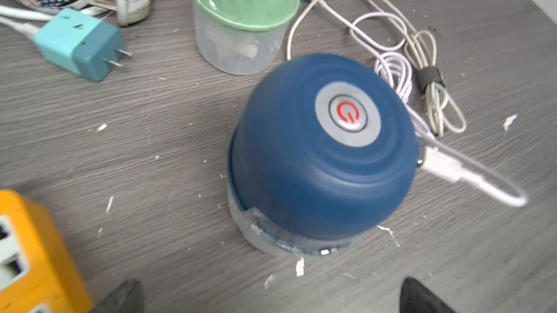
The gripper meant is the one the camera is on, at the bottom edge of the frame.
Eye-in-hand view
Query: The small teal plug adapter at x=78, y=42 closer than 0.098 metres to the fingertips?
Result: No
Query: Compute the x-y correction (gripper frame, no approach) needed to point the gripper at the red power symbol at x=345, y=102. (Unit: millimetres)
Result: Right: 34 millimetres / up: 53 millimetres
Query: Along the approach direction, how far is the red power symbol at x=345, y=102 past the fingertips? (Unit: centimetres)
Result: Approx. 4.4 centimetres
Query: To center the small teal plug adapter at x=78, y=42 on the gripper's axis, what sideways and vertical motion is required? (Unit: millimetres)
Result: Left: 139 millimetres / up: 64 millimetres
